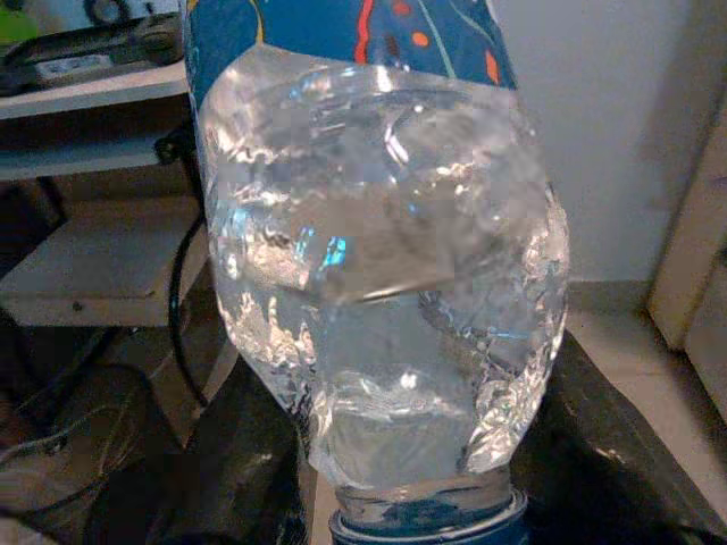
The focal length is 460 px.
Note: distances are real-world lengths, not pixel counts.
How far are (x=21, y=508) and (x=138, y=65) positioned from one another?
0.875 meters

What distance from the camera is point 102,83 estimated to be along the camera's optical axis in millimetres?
428

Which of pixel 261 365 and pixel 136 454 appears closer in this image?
pixel 261 365

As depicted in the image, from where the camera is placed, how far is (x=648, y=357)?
88.8cm

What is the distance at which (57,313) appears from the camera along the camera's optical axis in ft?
2.725

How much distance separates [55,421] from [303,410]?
1147 mm

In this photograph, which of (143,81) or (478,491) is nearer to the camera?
(478,491)

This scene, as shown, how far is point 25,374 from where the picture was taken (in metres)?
0.907

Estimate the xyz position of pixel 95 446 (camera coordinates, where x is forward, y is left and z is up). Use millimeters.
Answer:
(921, 542, -363)

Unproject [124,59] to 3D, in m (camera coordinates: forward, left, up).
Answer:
(0.432, 0.227, 0.199)

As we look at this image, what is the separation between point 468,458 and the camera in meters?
0.063

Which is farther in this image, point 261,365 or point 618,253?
point 618,253

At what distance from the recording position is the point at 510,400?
0.064 meters

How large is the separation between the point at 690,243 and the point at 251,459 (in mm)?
943

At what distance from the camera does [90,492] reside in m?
0.856

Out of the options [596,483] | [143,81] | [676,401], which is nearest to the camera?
[596,483]

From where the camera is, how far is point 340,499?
6.7 cm

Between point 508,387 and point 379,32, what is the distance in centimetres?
5.4

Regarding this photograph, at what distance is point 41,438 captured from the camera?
940mm

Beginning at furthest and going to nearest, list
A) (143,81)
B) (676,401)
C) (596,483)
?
1. (676,401)
2. (143,81)
3. (596,483)

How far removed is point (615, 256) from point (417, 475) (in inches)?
39.54

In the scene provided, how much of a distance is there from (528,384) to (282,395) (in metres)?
0.035

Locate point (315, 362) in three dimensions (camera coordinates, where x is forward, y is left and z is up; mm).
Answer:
(63, 7, -13)
